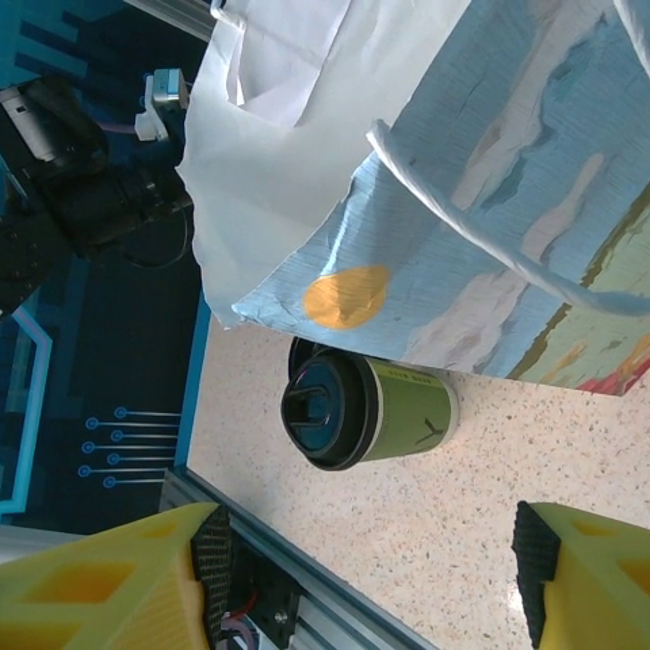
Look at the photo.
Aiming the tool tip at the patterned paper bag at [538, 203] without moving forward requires 5.8 cm right and 3.1 cm up.
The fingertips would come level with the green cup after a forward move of 22.2 cm.
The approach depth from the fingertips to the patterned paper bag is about 11.5 cm.
